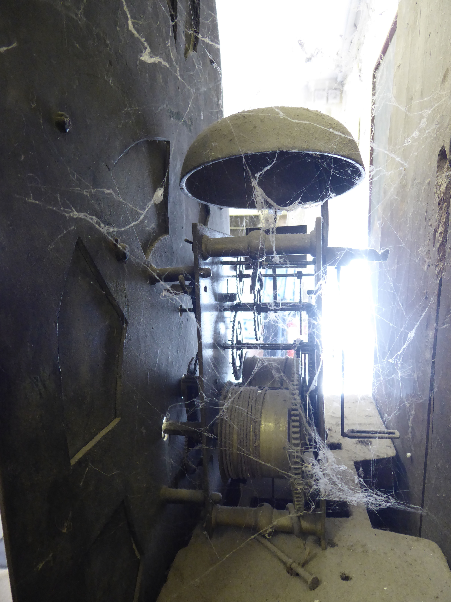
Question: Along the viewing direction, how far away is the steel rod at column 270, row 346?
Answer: approx. 0.261 meters

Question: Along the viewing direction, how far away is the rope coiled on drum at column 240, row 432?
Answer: approx. 0.203 meters

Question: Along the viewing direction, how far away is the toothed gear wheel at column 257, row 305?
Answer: approx. 0.232 meters

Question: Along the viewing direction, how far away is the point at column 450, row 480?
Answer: approx. 0.189 meters

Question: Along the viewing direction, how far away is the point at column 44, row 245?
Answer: approx. 0.130 meters

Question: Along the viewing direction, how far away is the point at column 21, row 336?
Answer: approx. 0.121 meters

